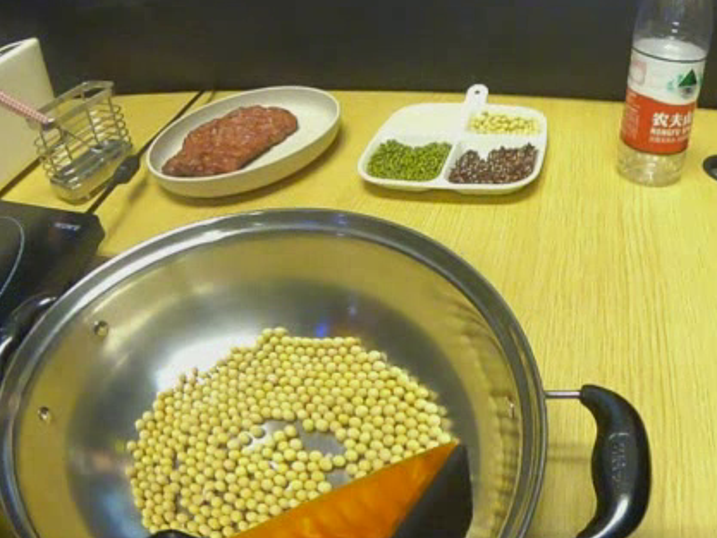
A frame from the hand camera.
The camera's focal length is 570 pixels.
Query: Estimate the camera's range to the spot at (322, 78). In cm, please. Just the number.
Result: 64.1
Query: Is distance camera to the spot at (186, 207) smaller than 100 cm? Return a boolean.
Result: True
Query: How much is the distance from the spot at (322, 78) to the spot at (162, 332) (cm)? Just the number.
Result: 44.1
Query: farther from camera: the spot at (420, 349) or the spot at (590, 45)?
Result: spot at (590, 45)
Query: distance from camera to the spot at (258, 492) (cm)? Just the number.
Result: 24.9
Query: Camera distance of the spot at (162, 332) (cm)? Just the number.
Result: 32.1
